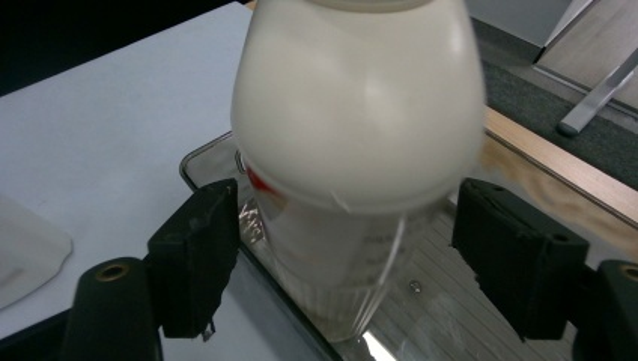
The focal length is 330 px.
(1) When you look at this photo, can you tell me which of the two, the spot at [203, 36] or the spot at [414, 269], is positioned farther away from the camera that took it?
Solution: spot at [203, 36]
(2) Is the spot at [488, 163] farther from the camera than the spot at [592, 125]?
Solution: No
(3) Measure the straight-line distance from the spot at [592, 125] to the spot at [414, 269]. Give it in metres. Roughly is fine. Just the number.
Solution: 1.35
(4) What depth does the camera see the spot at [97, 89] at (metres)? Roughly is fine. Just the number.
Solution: 0.33
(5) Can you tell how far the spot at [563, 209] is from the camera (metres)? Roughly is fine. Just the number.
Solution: 0.19
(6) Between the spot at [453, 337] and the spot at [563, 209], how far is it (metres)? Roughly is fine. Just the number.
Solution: 0.10
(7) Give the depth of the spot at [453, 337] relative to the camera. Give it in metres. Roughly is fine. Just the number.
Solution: 0.20
